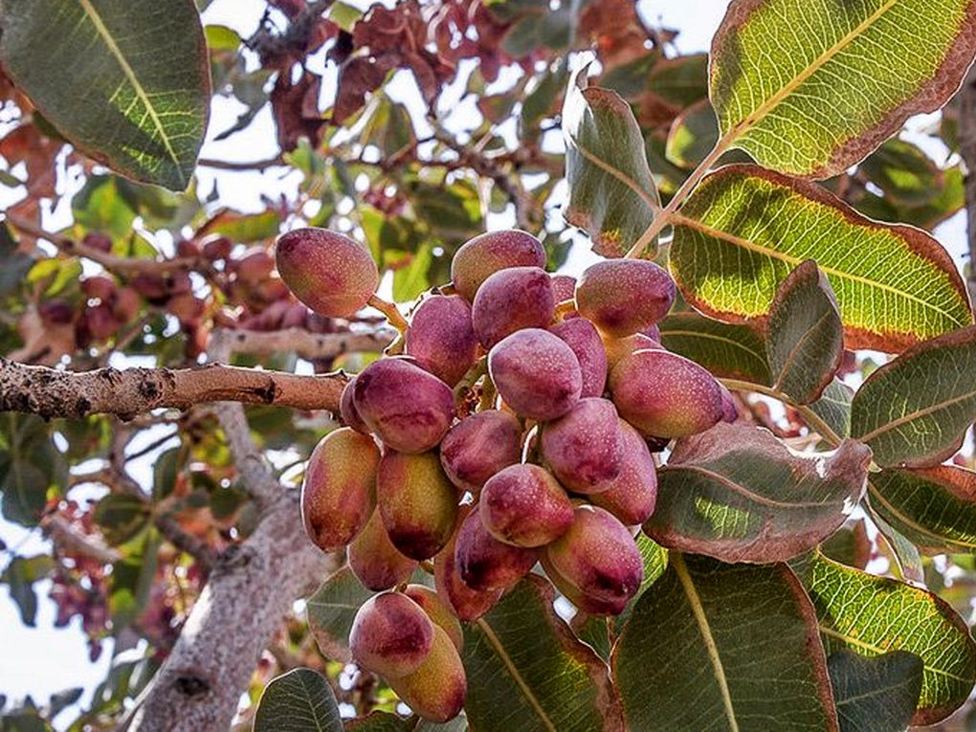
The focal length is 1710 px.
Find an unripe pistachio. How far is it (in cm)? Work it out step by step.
Location: (339, 488)
Edges: (325, 549), (351, 429)
Size in the image = √((351 - 325)² + (549 - 429)²) = 123 px
Real size ≈ 2.1 cm
Depth = focal length × real size / size in the image = 1710 × 2.1 / 123 = 29.2 cm
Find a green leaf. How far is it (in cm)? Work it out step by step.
Location: (819, 230)
Edges: (672, 218), (968, 305)
Size in the image = √((968 - 672)² + (305 - 218)²) = 309 px
Real size ≈ 6.2 cm
Depth = focal length × real size / size in the image = 1710 × 6.2 / 309 = 34.3 cm
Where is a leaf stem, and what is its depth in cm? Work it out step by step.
Location: (790, 403)
Edges: (719, 379), (840, 437)
Size in the image = √((840 - 719)² + (437 - 379)²) = 134 px
Real size ≈ 2.7 cm
Depth = focal length × real size / size in the image = 1710 × 2.7 / 134 = 34.5 cm
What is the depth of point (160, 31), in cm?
34.1
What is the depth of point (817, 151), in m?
0.342
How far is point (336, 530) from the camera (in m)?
0.294
